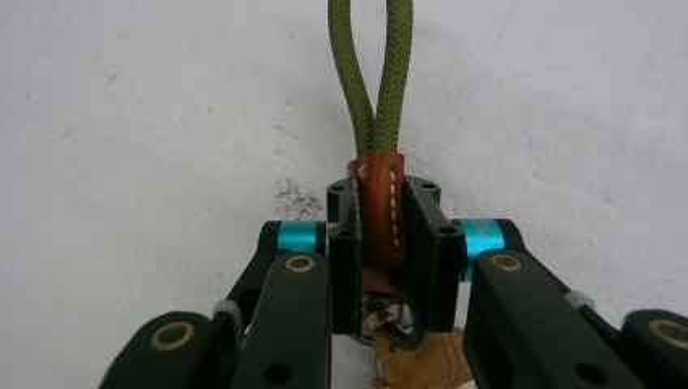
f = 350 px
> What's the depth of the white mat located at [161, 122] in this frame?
15.5 cm.
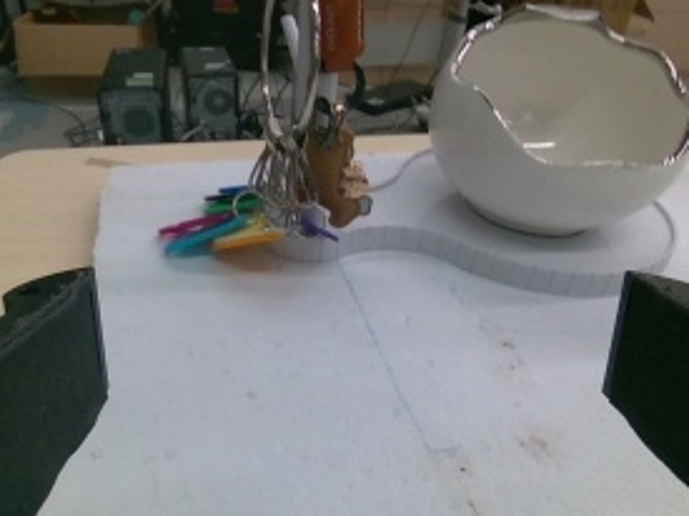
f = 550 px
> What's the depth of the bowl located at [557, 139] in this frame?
35.8 cm.
